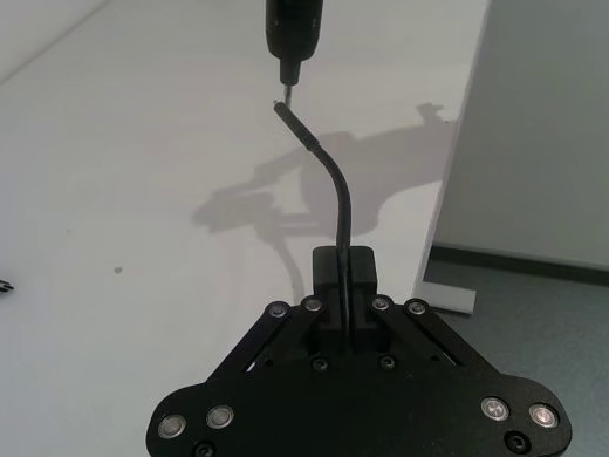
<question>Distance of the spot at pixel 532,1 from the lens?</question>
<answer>~76.6 cm</answer>
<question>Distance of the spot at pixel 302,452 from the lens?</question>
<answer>~9.7 cm</answer>
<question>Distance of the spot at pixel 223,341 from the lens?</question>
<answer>~25.2 cm</answer>
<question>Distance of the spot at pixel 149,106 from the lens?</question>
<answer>~43.3 cm</answer>
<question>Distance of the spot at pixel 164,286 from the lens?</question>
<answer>~28.5 cm</answer>
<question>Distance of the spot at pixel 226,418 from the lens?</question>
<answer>~10.6 cm</answer>
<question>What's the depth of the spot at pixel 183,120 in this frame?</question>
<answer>~40.7 cm</answer>
